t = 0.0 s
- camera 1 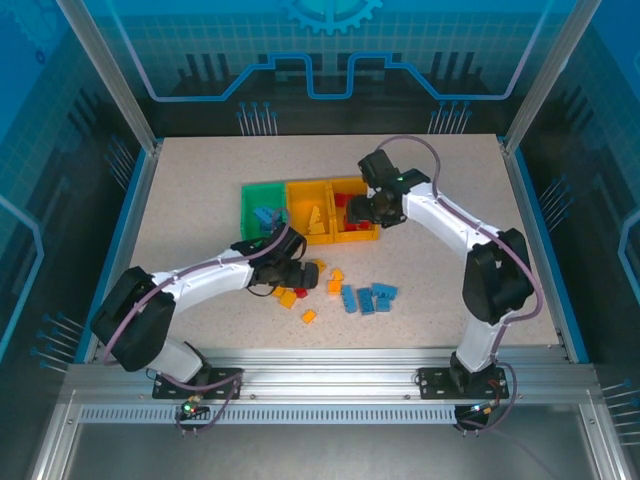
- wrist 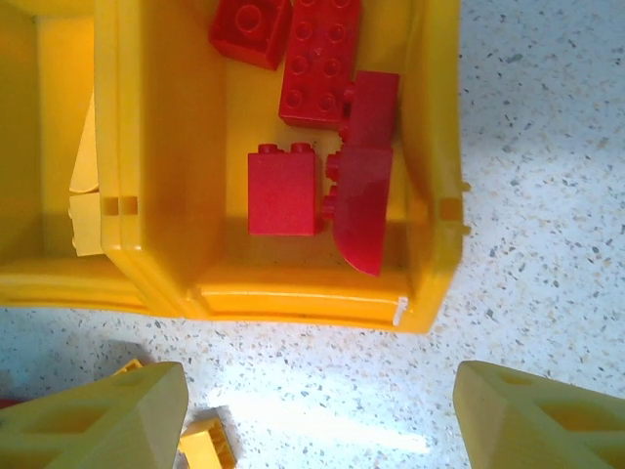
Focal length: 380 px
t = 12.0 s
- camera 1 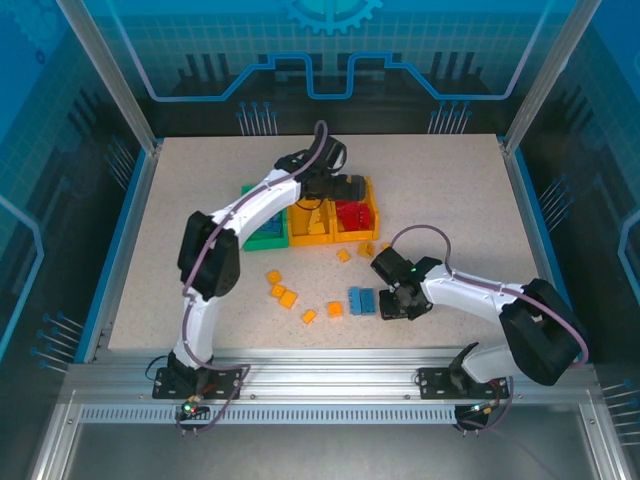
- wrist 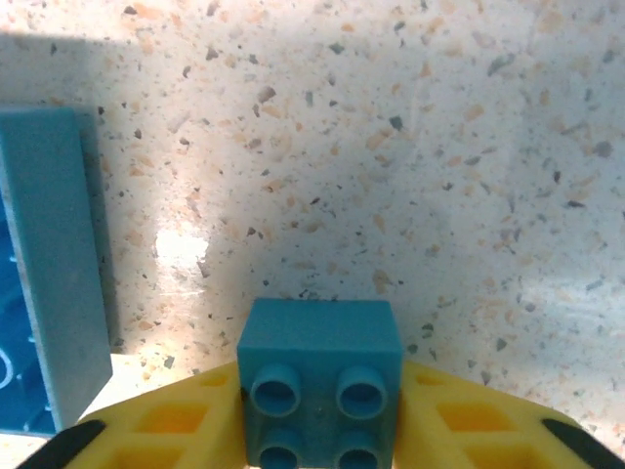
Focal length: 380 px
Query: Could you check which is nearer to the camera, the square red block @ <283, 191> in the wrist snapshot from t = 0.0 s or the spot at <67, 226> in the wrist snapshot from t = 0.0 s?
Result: square red block @ <283, 191> in the wrist snapshot from t = 0.0 s
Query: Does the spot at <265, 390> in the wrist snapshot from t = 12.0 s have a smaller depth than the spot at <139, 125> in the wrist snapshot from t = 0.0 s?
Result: yep
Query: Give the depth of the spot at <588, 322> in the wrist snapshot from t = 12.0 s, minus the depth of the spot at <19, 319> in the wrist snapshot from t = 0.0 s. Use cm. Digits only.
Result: -16.1
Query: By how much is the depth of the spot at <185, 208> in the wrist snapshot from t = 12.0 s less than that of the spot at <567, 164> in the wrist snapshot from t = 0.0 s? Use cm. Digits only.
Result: 10.3
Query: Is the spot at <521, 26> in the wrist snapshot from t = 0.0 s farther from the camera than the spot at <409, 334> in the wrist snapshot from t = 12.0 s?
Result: yep
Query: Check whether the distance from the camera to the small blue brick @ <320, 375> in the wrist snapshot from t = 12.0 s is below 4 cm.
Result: nope
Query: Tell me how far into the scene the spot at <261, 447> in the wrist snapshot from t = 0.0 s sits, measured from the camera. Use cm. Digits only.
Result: 22.5
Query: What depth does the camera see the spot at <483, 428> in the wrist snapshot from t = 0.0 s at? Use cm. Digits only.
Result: 7.9
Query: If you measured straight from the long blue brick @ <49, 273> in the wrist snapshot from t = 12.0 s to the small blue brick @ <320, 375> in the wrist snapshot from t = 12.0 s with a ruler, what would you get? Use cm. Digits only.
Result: 5.4
